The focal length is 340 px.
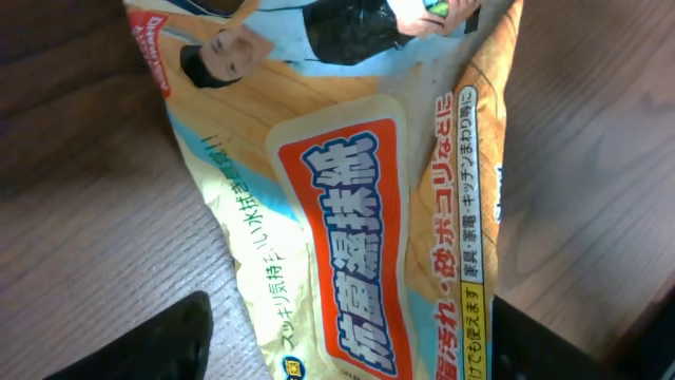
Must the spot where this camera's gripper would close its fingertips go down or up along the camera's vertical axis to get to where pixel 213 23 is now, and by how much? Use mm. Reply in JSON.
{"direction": "up", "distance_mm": 78}

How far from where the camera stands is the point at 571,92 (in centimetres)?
22.2

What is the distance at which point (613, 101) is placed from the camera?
242 mm

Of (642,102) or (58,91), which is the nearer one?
(58,91)

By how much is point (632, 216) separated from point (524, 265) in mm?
124

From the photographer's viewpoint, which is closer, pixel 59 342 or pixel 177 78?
pixel 177 78

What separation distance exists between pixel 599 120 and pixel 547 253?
101 millimetres

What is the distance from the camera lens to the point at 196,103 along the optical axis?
0.328 ft

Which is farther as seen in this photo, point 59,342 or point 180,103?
point 59,342

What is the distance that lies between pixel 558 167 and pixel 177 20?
23.9 centimetres

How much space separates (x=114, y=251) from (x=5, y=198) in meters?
0.04

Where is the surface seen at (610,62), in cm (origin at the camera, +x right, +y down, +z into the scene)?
(18.5, -8.7, 23.2)

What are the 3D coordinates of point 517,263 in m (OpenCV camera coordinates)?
(0.121, 0.050, 0.232)

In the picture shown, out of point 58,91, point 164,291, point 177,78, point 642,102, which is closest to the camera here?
point 177,78

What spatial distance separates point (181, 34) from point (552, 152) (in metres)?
0.23

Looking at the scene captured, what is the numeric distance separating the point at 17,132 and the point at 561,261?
0.32 meters

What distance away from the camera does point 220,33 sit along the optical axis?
9.0 cm

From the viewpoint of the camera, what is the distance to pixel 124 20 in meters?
0.12

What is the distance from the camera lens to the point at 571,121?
0.747ft

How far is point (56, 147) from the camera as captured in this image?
0.12 metres

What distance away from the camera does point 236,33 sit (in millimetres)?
89

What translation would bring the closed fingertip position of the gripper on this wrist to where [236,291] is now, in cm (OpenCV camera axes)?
(-4.6, 1.3, 6.2)

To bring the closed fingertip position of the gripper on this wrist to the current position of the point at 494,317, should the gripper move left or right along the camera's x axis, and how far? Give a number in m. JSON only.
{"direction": "right", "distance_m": 0.037}

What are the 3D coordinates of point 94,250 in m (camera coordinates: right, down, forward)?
(-0.096, 0.023, 0.132)

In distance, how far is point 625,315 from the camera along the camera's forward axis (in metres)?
0.30

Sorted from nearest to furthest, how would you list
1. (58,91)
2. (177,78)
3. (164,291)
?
(177,78)
(58,91)
(164,291)

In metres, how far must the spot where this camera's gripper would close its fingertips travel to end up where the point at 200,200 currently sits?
0.08
